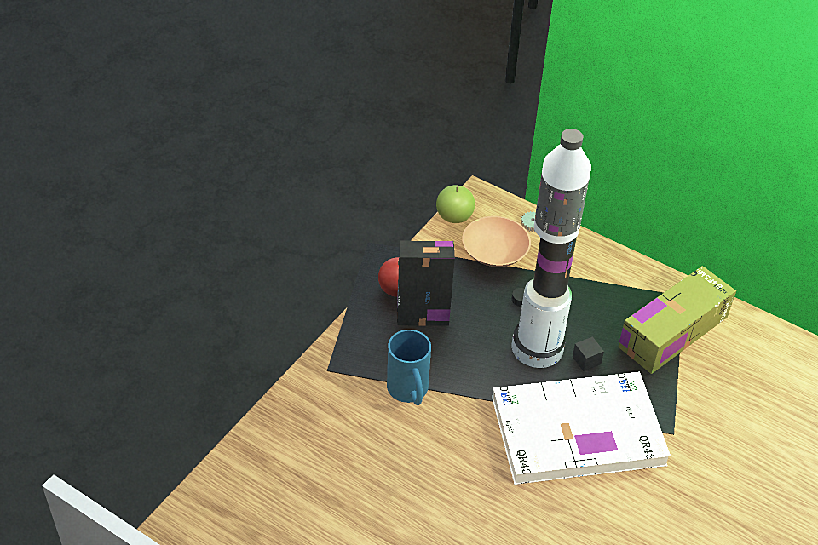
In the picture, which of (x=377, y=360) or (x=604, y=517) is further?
(x=377, y=360)

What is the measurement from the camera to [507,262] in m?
2.133

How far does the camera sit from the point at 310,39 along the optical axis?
3.606m

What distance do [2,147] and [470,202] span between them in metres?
1.606

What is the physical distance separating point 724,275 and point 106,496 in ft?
4.395

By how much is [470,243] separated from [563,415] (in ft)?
1.320

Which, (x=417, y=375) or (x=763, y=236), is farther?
(x=763, y=236)

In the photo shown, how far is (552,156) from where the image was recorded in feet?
5.589

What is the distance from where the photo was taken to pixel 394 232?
10.083 feet

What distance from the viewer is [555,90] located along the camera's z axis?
2.425m

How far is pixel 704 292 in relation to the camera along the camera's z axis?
6.613 ft

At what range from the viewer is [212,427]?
2.650 metres

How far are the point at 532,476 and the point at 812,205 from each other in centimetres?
81.4

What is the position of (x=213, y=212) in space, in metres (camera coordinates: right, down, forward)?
(-0.495, -0.152, 3.100)

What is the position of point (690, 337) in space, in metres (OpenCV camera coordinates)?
(0.461, 0.107, 2.005)

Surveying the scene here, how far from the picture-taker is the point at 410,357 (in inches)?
76.56

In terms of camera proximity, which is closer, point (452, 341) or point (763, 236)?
point (452, 341)
